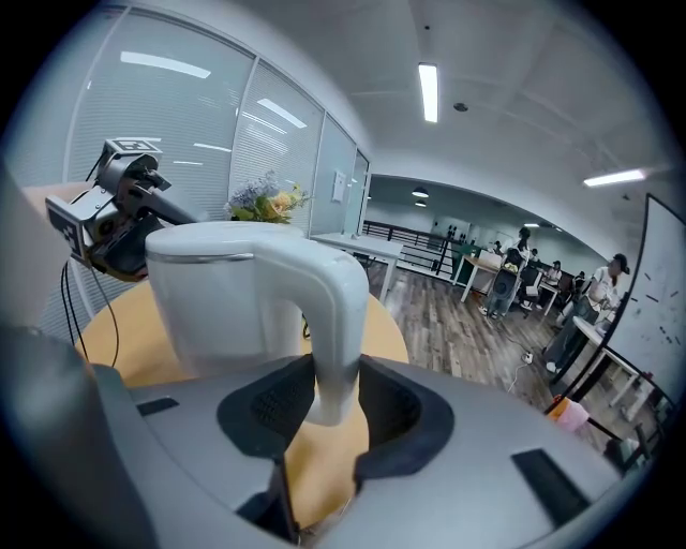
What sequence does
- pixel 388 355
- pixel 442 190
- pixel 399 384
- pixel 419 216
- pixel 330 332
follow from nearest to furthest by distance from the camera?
1. pixel 399 384
2. pixel 330 332
3. pixel 388 355
4. pixel 442 190
5. pixel 419 216

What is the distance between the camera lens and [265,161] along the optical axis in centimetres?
114.5

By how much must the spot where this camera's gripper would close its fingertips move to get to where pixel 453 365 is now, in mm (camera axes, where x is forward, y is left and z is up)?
(1044, -1005, -728)

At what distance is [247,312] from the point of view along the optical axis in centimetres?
10.0

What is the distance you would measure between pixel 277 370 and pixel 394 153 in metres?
3.984

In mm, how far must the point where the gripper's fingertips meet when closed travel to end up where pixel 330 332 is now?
24

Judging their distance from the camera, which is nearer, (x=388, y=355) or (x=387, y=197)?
(x=388, y=355)

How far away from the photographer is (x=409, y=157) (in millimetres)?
2723

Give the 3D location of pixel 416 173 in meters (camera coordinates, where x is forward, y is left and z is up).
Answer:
(2.802, -1.548, 2.117)

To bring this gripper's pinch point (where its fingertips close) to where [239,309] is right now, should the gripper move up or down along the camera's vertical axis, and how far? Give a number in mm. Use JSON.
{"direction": "up", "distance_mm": 31}

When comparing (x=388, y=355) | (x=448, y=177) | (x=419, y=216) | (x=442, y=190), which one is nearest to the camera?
(x=388, y=355)

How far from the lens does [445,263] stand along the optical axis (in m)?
3.274

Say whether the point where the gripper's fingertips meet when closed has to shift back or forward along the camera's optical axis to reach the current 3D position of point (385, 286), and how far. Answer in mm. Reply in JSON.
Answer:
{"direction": "forward", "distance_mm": 1470}

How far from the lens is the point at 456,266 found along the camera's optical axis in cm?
306.4

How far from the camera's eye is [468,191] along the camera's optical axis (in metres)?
2.477

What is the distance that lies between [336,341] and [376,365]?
0.030 m

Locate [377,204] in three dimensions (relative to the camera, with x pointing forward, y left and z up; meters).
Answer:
(4.155, -1.017, 1.984)

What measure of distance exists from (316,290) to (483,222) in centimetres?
453.2

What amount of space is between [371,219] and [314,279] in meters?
4.647

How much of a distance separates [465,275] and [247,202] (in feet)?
12.357

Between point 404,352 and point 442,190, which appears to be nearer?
point 404,352

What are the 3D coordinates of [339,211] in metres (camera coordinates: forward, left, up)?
(2.560, 0.024, 1.071)

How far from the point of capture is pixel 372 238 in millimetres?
2192

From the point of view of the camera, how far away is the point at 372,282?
265.9 centimetres

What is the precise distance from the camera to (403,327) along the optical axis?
1.627 meters

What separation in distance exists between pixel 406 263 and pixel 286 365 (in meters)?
3.954
